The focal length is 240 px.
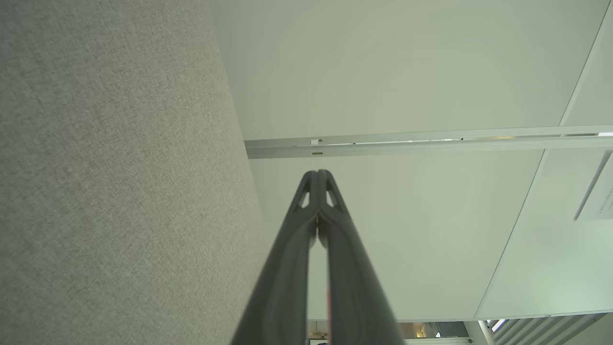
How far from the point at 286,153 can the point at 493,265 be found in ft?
2.974

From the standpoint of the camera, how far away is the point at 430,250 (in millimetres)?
854

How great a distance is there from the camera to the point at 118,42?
168 millimetres

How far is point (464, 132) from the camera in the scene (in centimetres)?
65.5

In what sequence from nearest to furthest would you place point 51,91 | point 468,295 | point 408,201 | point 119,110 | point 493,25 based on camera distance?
point 51,91
point 119,110
point 493,25
point 408,201
point 468,295

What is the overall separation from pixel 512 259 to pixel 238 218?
104.4 centimetres

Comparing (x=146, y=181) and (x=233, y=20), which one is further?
(x=233, y=20)

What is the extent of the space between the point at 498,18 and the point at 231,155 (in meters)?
0.682

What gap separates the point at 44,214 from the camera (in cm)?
12.2

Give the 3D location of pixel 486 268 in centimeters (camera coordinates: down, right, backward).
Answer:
(40.4, 71.2, -89.0)

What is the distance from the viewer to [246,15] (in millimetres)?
584

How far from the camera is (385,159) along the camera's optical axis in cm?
72.0

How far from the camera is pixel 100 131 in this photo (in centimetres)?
15.4

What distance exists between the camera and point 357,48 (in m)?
0.599

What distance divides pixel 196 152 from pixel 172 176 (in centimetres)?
5.1

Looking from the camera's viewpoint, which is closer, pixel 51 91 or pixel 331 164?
pixel 51 91

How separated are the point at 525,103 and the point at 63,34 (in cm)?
88.3

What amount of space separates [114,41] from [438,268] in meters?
1.096

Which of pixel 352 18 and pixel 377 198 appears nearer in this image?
pixel 352 18

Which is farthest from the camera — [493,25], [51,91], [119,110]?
[493,25]

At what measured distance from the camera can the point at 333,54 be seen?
2.007ft

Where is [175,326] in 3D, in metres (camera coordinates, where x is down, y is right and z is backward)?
(0.156, -0.126, -0.221)

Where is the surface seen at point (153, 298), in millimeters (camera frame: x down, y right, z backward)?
(114, -130, -197)
